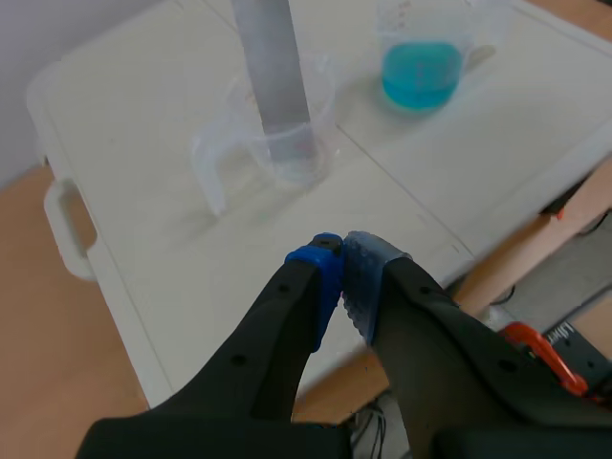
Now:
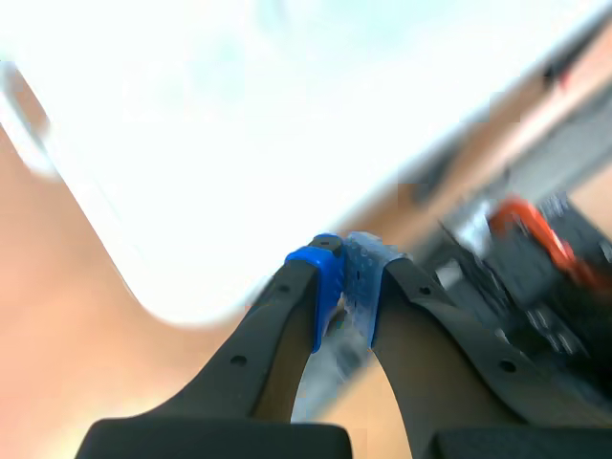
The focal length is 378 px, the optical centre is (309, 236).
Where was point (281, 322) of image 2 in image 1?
on the gripper
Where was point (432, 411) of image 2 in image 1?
on the gripper
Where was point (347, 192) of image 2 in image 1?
hidden
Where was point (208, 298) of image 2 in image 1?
hidden
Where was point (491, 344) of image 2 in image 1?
on the gripper
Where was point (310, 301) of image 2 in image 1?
on the gripper
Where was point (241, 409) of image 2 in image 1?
on the gripper
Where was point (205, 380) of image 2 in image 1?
on the gripper
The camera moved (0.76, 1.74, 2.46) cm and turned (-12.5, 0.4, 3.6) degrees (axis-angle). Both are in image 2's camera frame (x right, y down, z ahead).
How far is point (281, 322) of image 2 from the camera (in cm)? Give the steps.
Same point in image 1: it moves with the camera, so can't triangulate
Estimated depth ≈ 8.0 cm
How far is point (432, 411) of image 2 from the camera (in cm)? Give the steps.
Same point in image 1: it moves with the camera, so can't triangulate
Estimated depth ≈ 7.8 cm
